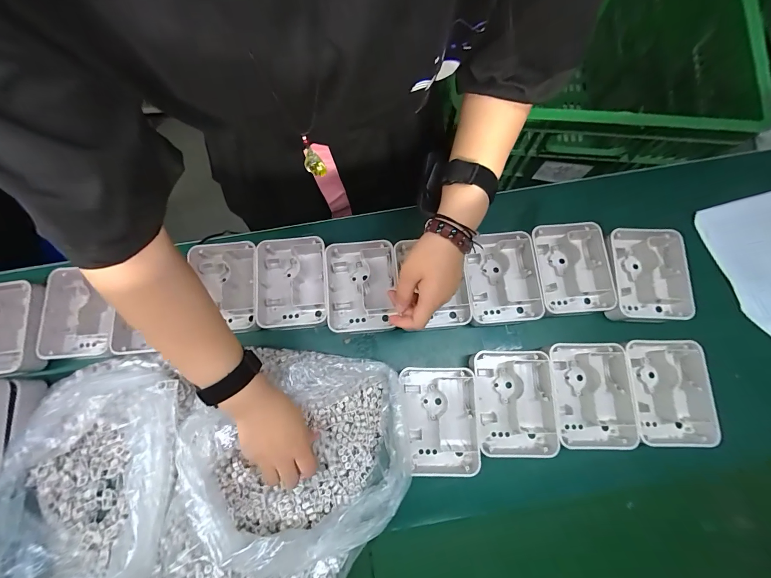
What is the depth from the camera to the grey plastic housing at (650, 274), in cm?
47.9
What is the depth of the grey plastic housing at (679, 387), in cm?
44.1
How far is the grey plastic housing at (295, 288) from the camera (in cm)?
49.3
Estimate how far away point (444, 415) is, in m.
0.42
